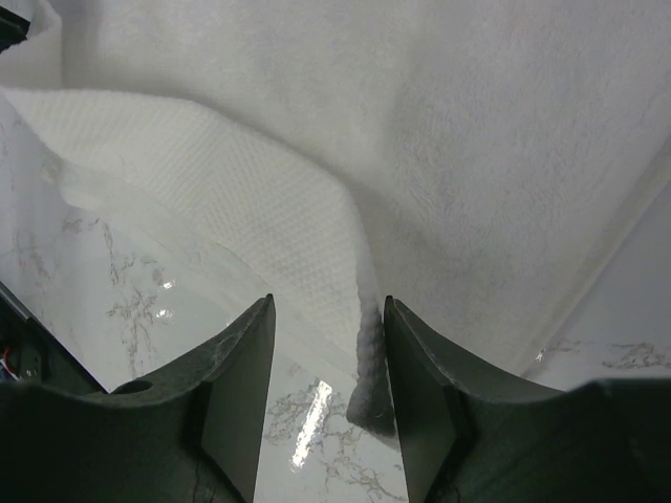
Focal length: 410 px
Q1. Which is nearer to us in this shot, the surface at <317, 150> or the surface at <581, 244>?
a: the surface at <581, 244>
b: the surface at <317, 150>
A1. a

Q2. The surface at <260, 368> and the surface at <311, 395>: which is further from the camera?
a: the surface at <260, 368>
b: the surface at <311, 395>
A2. b

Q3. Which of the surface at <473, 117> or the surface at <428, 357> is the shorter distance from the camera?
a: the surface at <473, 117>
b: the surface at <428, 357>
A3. b

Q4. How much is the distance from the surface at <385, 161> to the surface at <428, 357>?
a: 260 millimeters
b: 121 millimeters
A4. b

